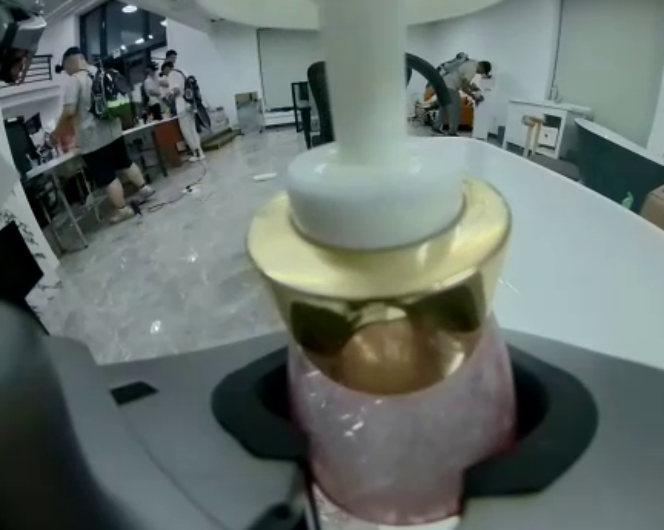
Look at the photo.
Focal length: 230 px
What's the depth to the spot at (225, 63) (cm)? I'd say 420.3 centimetres.
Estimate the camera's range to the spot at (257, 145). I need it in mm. About 3759 millimetres from the camera.
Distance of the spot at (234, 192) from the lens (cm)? About 217.0 centimetres from the camera.
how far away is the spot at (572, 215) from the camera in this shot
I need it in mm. 335 millimetres from the camera.
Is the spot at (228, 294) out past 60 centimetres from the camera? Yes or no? Yes.
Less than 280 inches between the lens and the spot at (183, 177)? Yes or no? Yes.
